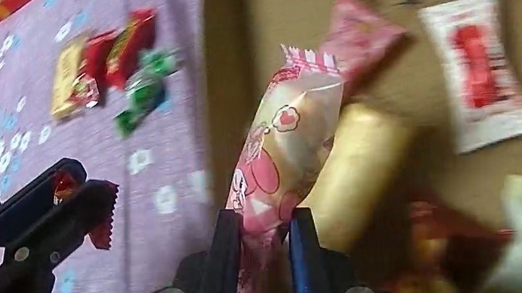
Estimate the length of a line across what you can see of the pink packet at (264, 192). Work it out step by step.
Physical size ≈ 2.1 cm
Endpoints: (233, 179), (296, 205)
Size in the image = sqrt((296 - 233)^2 + (205 - 179)^2) = 68 px
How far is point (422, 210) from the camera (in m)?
0.146
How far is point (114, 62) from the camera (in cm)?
28.7
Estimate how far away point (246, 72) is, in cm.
23.7
